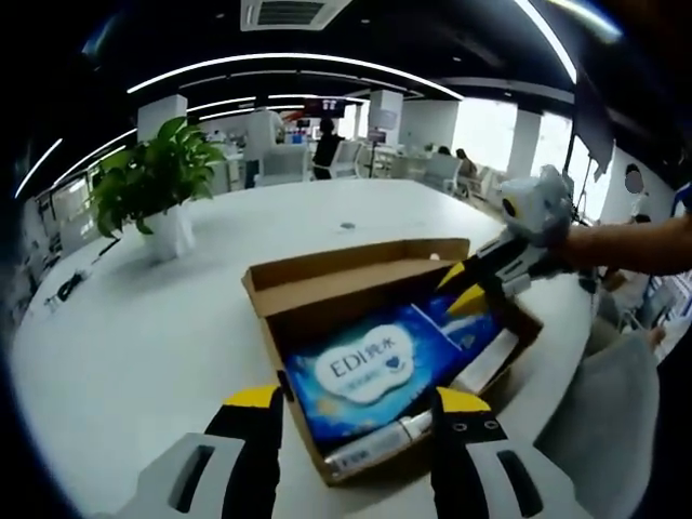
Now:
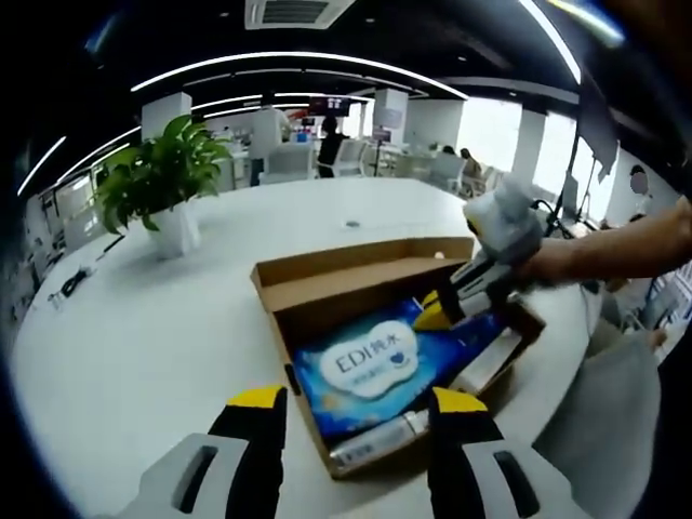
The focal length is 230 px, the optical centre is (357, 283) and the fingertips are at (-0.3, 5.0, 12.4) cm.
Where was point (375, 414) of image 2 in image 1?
[371, 420]
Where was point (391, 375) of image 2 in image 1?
[387, 380]
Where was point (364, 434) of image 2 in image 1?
[360, 439]
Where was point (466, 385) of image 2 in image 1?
[463, 388]
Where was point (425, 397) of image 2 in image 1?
[423, 400]
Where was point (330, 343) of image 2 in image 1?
[325, 347]
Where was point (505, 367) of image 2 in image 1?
[503, 369]
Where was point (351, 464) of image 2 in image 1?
[347, 470]
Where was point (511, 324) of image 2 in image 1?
[508, 326]
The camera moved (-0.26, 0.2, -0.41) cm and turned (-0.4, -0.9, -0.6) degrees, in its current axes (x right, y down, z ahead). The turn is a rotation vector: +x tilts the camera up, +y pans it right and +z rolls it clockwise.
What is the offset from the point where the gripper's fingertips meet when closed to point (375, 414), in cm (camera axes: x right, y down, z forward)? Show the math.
Same point in image 1: (371, 420)
Lens distortion: too large to triangulate
Depth by eye ≈ 18.9 cm
Right of the camera ≈ 1.7 cm
Down from the camera ≈ 12.2 cm
From the fingertips = (right, down, depth) - fingertips = (1.7, 12.2, 18.9) - (-0.3, 5.0, 12.4) = (2.0, 7.2, 6.5) cm
Would the fingertips close on that exact spot? no
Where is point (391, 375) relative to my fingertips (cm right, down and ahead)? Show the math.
Same point in image 1: (387, 380)
Lens distortion: small
Corrected for the turn = (387, 380) rotated by (0.4, 0.9, 0.6) degrees = (390, 379)
Parallax in y = 379 - 375 = 4 px, too small to triangulate
Depth by eye ≈ 21.9 cm
Right of the camera ≈ 3.5 cm
Down from the camera ≈ 9.3 cm
From the fingertips = (right, down, depth) - fingertips = (3.5, 9.3, 21.9) - (-0.3, 5.0, 12.4) = (3.8, 4.3, 9.5) cm
Would the fingertips close on that exact spot? no
